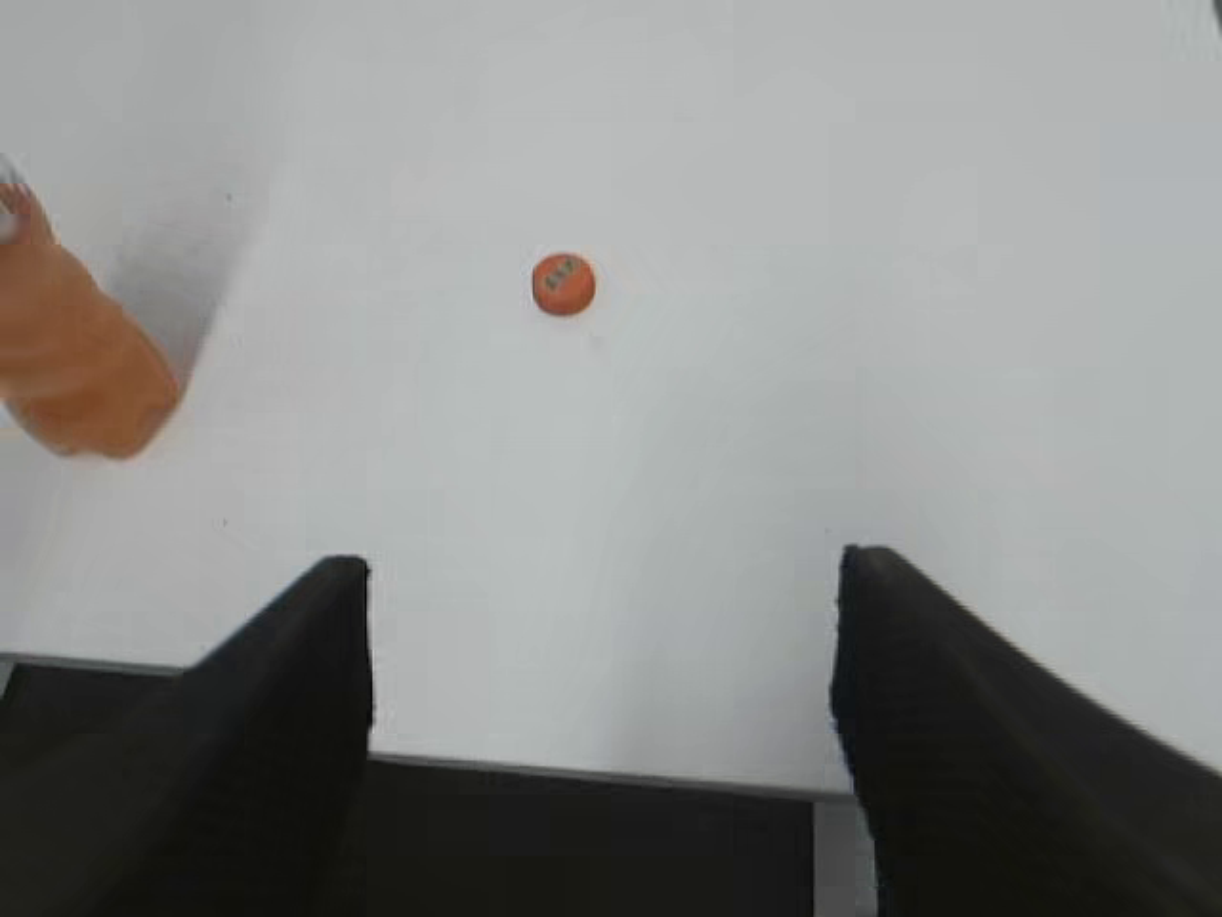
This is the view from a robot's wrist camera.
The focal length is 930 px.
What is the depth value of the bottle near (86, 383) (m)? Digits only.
0.369
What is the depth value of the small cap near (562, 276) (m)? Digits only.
0.417
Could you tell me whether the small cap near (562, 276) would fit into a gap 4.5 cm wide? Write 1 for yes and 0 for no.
1
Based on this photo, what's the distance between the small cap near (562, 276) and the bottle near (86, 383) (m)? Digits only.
0.195
